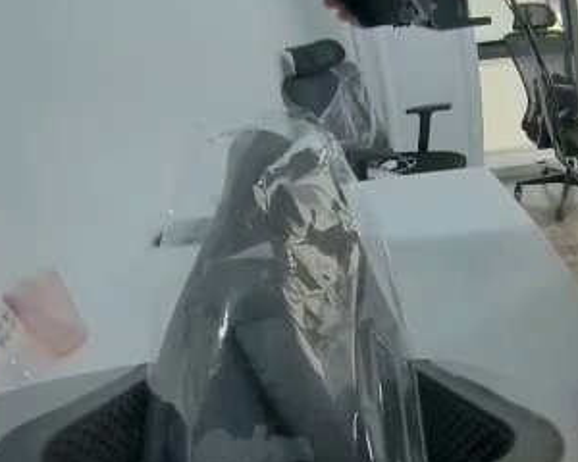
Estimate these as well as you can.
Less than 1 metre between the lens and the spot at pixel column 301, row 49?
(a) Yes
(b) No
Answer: b
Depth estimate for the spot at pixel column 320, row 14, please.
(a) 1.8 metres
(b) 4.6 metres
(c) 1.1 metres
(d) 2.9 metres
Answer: a
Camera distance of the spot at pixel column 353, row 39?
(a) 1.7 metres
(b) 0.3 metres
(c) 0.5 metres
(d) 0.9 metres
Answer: a
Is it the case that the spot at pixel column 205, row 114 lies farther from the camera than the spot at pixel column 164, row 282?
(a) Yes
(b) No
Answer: a
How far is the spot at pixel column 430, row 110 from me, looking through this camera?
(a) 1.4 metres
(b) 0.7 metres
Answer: a
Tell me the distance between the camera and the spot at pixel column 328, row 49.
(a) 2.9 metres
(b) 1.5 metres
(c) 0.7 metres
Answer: b
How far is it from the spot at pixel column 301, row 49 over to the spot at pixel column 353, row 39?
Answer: 0.5 metres
